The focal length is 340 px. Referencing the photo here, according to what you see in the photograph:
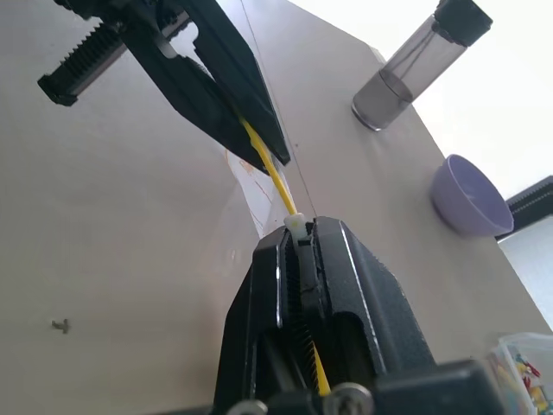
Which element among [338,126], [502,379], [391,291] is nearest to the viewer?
[391,291]

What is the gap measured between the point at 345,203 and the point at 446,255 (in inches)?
6.47

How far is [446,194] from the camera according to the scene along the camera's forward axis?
1.446ft

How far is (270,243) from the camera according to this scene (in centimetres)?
8.3

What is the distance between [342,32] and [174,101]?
26.18 inches

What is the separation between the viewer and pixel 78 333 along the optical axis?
159 mm

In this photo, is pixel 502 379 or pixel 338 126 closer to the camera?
pixel 502 379

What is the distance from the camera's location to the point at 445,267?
408 millimetres

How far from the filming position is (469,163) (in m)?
0.485

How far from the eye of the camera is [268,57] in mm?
456

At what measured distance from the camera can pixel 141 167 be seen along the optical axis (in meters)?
0.233

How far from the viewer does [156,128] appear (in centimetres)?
26.1

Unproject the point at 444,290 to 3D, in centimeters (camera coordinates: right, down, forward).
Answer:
(18.9, 9.4, 37.8)

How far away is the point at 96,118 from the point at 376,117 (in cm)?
39.7

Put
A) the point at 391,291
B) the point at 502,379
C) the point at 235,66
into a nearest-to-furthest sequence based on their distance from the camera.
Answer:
the point at 391,291 < the point at 235,66 < the point at 502,379

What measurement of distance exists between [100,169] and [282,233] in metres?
0.169

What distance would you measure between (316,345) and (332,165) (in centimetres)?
34.4

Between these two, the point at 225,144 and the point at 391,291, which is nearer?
the point at 391,291

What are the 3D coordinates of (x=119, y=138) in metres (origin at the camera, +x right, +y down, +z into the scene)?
(-0.105, -0.046, 0.234)

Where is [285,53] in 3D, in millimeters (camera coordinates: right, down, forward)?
(17, -220, 494)

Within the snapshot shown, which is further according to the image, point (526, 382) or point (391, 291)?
point (526, 382)

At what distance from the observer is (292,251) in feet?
0.271

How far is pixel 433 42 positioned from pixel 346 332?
0.493m
